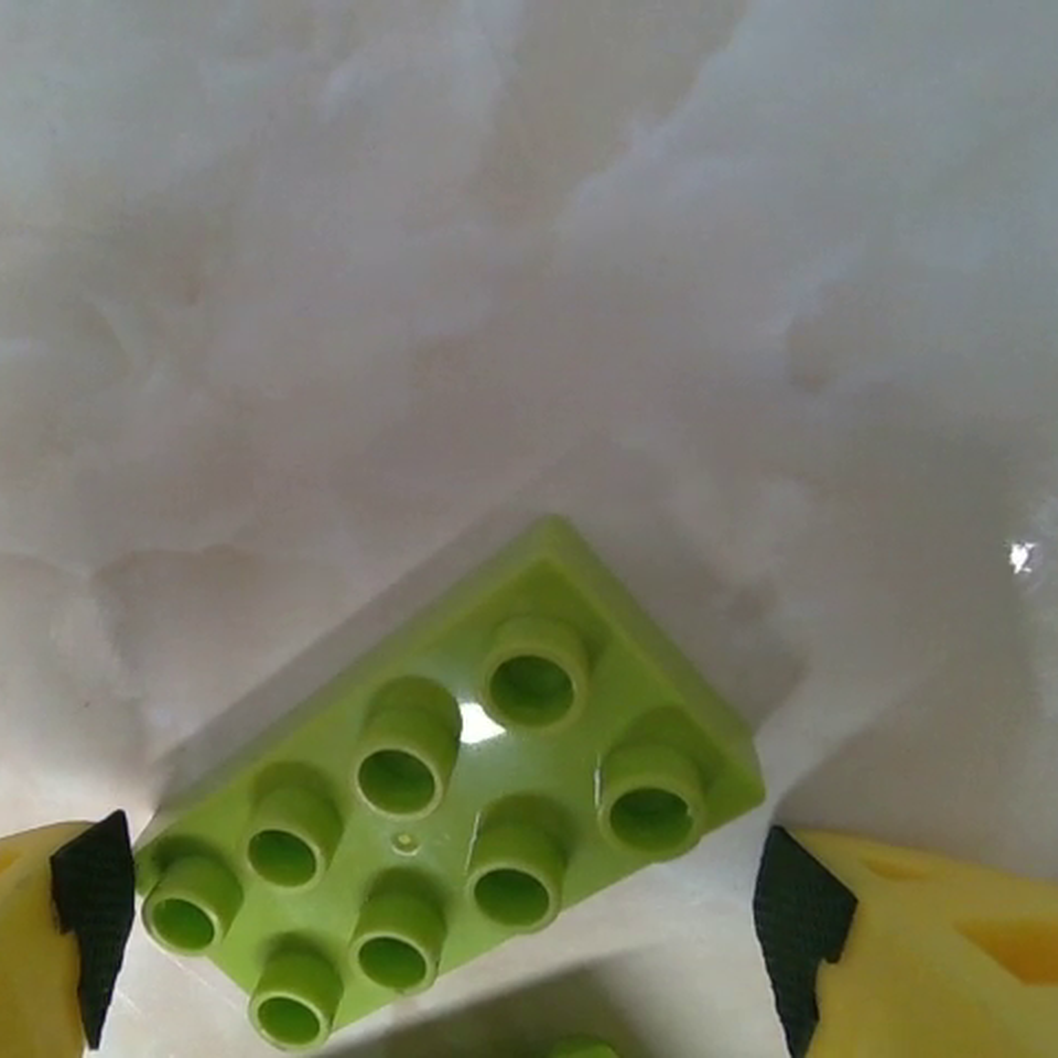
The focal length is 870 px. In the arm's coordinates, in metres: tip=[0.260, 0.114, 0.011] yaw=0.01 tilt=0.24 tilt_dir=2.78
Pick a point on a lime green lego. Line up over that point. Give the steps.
Lime green lego: at (525, 750)
Spot straight below the gripper: (440, 865)
Offset right in the picture ≈ 0.009 m
Offset up in the picture ≈ 0.019 m
Picture right, in the arm's axes = (cos(yaw), sin(yaw)) = (cos(0.01), sin(0.01)) = (1.000, 0.010)
Picture up, in the arm's axes = (-sin(yaw), cos(yaw)) = (-0.010, 1.000)
Move = offset right × picture right + offset up × picture up = 0.009 × (1.000, 0.010) + 0.019 × (-0.010, 1.000) = (0.009, 0.019) m
Goal = tip + move = (0.260, 0.114) + (0.009, 0.019) = (0.269, 0.133) m
Distance to move = √(0.009² + 0.019²) = 0.021 m
Lined up before moving (within 0.02 m)? 0.021 ≥ 0.02, so no
